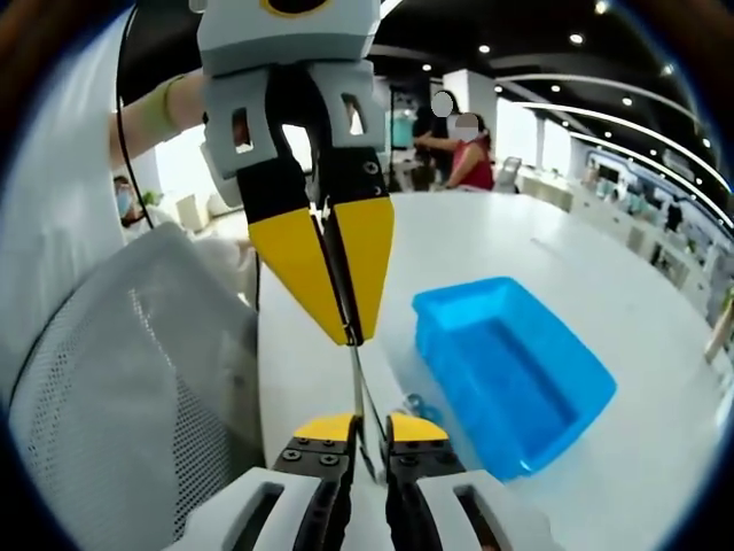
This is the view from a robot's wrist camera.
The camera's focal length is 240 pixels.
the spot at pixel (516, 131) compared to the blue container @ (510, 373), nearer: the blue container @ (510, 373)
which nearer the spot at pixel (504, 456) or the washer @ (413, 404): the spot at pixel (504, 456)
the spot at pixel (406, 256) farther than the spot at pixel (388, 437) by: 31.3 centimeters
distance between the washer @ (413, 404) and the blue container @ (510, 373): 10.0 centimeters
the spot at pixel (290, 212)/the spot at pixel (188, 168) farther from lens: the spot at pixel (188, 168)
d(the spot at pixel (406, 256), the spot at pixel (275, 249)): 34.0 centimeters
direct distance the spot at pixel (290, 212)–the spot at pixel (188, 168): 450.9 centimeters
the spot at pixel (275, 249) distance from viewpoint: 6.8 centimeters
